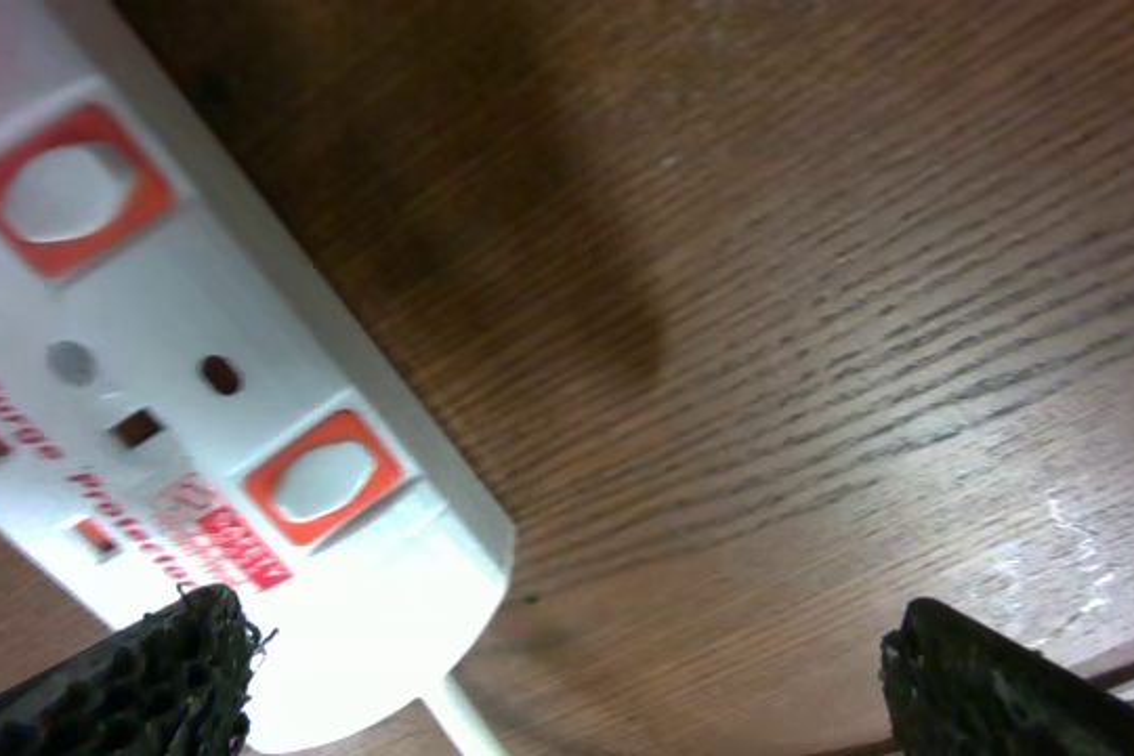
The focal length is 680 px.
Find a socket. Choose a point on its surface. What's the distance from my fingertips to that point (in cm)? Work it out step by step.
Where the fingertips would meet: pixel (574, 626), depth: about 9.5 cm
Socket: pixel (185, 360), depth: about 10.2 cm
Ahead = object depth - fingertip depth = 10.2 - 9.5 = 0.7 cm
Right of the fingertips: about -5.9 cm
Down from the fingertips: about -3.7 cm
Total distance = sqrt(ahead^2 + right^2 + down^2) = sqrt(0.7^2 + (-5.9)^2 + (-3.7)^2) = 7.0 cm
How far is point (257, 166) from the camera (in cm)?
11.4
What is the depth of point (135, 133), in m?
0.094
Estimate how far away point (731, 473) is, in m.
0.141
